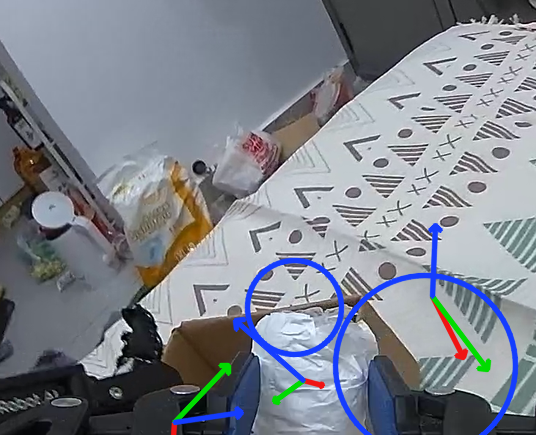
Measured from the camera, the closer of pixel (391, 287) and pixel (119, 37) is pixel (391, 287).
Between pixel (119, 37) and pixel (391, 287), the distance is 3.9 feet.
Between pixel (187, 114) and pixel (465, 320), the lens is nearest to pixel (465, 320).
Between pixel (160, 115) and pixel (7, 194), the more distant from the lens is pixel (7, 194).
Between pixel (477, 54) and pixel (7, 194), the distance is 7.6 feet.
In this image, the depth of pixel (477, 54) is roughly 2.0 feet.
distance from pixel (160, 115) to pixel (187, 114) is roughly 0.3 feet
